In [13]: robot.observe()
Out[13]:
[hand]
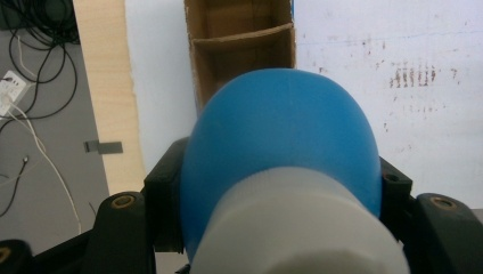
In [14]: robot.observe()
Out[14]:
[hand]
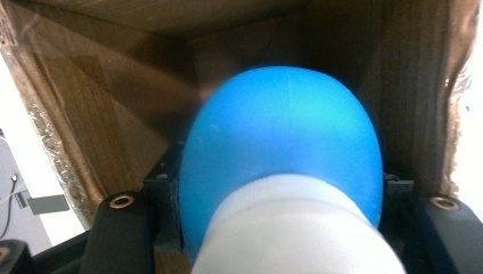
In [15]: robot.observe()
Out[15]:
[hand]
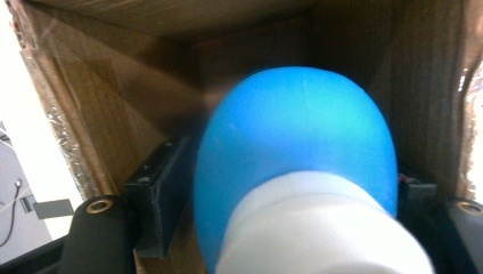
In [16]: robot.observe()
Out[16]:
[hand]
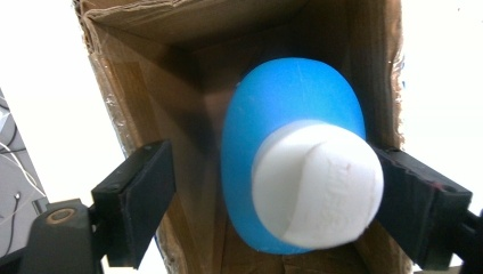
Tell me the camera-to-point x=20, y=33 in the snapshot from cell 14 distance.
Approx. 5.9 cm
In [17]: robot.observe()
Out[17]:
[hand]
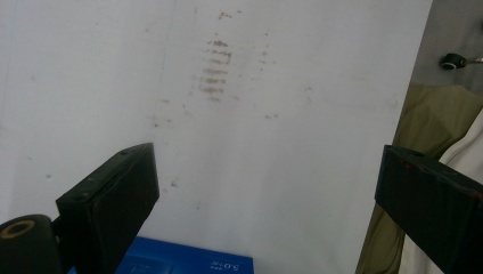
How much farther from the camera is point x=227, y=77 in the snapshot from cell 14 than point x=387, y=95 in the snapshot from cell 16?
12.7 cm
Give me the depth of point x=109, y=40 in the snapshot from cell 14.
Approx. 9.4 cm
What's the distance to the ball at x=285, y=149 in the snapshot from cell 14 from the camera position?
Approx. 6.7 cm
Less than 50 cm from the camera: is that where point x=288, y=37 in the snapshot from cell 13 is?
Yes
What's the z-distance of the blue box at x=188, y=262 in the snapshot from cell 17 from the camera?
Approx. 26.8 cm
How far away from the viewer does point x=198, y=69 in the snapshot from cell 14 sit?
Approx. 21.1 cm
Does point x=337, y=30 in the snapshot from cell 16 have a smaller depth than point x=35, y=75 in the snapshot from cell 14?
No
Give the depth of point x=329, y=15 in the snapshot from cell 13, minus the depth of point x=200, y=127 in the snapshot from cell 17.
7.6 cm
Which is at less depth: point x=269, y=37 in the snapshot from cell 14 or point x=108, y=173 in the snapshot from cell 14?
Point x=108, y=173 in the snapshot from cell 14
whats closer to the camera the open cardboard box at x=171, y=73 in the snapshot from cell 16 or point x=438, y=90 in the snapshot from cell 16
The open cardboard box at x=171, y=73 in the snapshot from cell 16
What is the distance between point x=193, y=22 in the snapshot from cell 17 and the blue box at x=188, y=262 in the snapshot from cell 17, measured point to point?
Approx. 27.6 cm
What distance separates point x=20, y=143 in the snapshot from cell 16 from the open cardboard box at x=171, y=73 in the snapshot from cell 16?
Approx. 117.3 cm
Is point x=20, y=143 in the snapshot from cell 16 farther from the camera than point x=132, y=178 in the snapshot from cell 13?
Yes
